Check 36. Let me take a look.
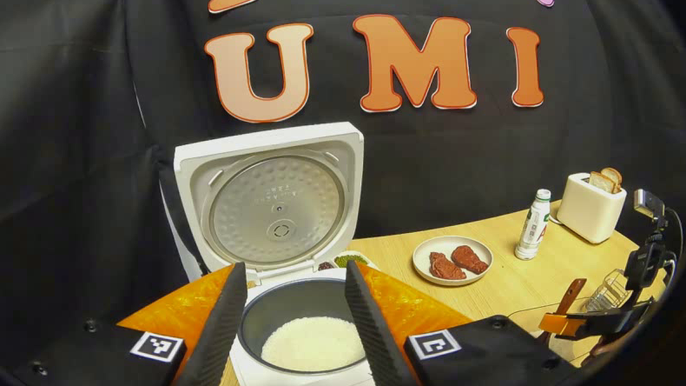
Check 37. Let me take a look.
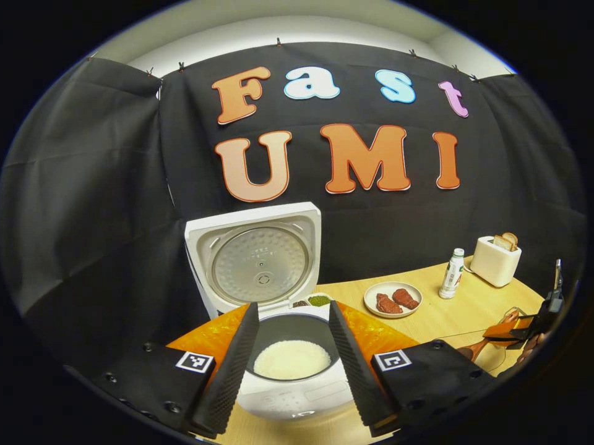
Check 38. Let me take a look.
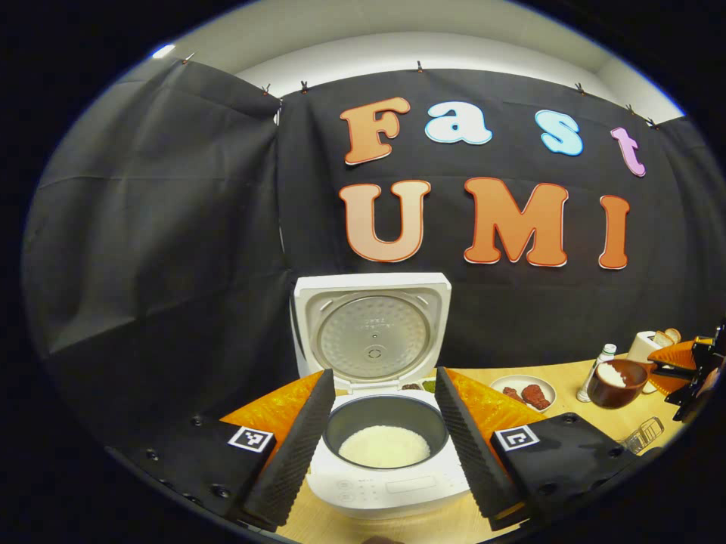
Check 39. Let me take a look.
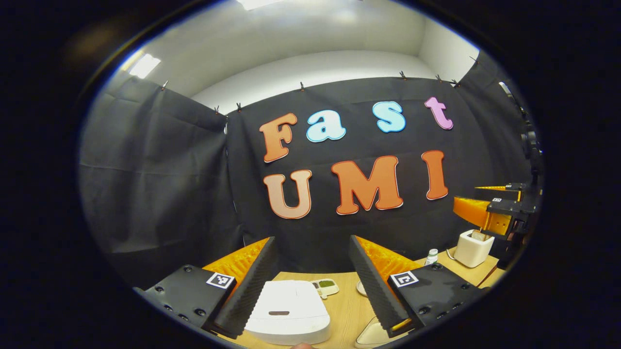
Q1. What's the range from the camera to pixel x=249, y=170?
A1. 106.4 cm

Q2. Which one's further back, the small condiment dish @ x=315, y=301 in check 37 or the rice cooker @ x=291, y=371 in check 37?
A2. the small condiment dish

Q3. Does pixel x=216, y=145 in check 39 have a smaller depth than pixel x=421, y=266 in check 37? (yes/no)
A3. no

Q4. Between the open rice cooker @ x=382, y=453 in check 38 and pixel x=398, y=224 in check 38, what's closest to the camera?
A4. the open rice cooker @ x=382, y=453 in check 38

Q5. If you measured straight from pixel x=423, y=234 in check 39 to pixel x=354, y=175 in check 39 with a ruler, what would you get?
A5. 55.7 cm

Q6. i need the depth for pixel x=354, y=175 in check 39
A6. 79.7 cm

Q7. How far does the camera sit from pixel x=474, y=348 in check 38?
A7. 75.3 cm

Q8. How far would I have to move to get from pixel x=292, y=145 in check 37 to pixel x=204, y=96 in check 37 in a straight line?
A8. 57.3 cm

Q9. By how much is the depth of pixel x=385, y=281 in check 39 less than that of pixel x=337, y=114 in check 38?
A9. 78.2 cm

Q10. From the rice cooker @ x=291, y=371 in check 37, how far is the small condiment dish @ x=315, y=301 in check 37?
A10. 34.8 cm

